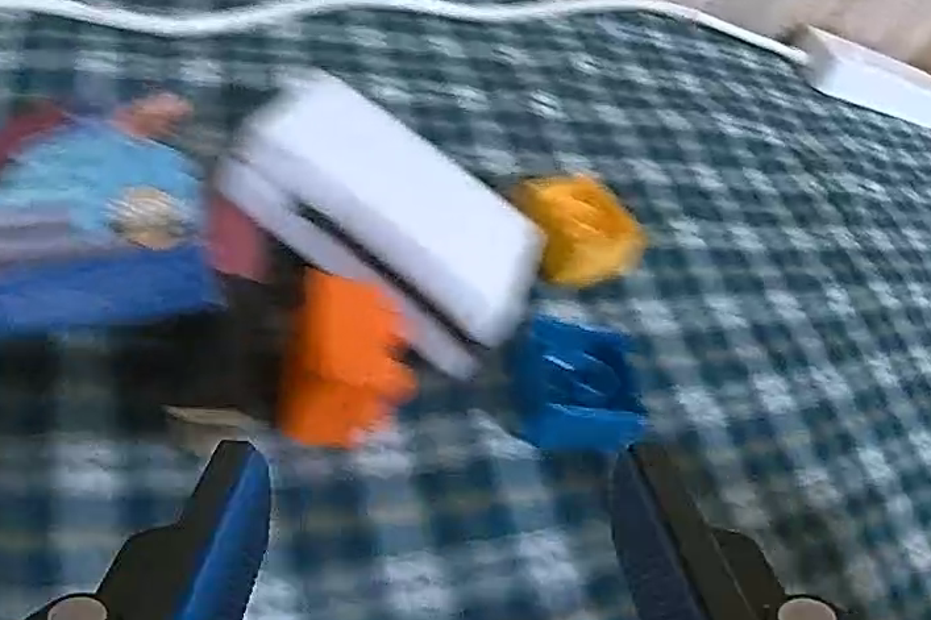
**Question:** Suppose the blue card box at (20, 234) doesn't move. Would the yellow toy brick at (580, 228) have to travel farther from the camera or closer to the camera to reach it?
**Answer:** Closer.

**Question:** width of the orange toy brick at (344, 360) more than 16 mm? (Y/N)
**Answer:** Y.

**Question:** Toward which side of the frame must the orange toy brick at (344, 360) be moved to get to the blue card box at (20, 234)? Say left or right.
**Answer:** Left.

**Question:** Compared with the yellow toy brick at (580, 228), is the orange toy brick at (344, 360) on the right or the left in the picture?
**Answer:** Left.

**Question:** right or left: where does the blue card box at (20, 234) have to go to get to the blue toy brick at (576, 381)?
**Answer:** Right.

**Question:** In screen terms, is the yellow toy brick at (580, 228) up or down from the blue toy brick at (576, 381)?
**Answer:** Up.

